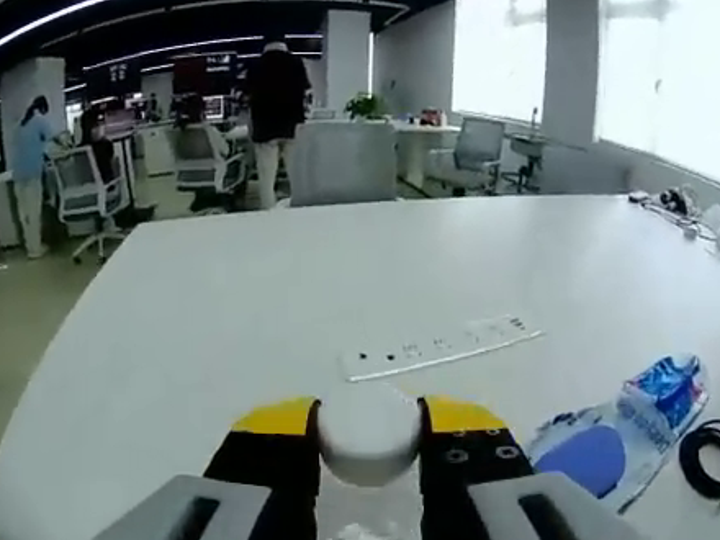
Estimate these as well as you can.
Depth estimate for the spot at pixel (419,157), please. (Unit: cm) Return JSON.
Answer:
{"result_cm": 343}
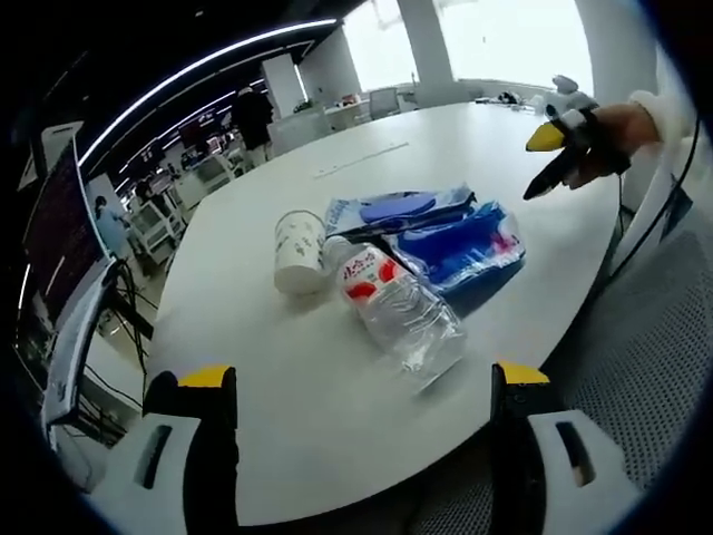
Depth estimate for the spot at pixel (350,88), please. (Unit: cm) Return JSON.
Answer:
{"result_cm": 411}
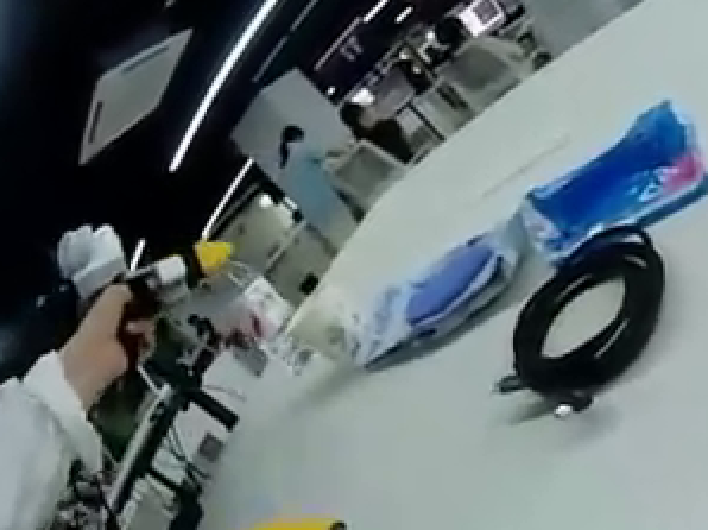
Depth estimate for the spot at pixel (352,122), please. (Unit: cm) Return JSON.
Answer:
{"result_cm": 348}
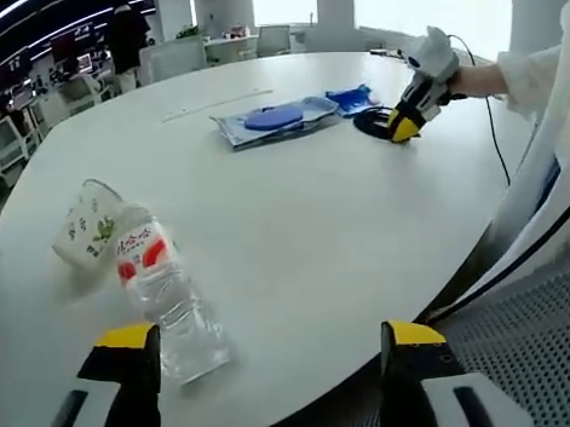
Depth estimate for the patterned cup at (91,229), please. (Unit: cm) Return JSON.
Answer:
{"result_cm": 19}
